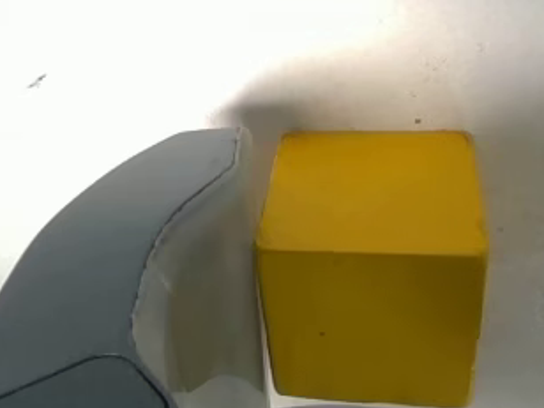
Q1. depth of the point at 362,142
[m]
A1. 0.145 meters

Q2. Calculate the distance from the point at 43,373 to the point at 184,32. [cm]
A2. 8.7 centimeters

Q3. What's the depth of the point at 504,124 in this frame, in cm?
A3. 14.4 centimeters

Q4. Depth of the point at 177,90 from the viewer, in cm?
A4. 15.0 centimeters

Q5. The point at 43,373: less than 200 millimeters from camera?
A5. yes

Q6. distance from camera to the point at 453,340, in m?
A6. 0.123 meters

